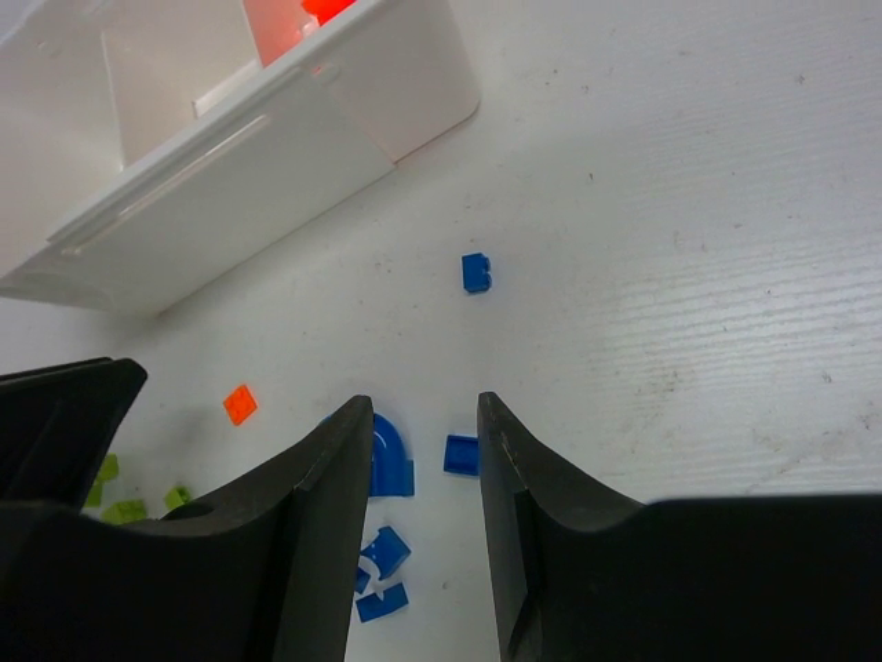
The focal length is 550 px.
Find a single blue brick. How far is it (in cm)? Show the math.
Position in the image: (477, 273)
Edge pixels: (476, 253), (476, 293)
Apparent size = 293 − 253 = 40 px
Real size ≈ 1.8 cm
Distance = focal length × real size / apparent size = 550 × 1.8 / 40 = 24.8 cm
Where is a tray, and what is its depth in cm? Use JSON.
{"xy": [234, 178], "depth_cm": 24.0}
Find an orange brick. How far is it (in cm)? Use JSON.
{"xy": [240, 404], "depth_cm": 29.3}
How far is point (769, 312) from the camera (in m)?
0.20
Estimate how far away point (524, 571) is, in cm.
6.1
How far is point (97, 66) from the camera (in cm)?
30.7
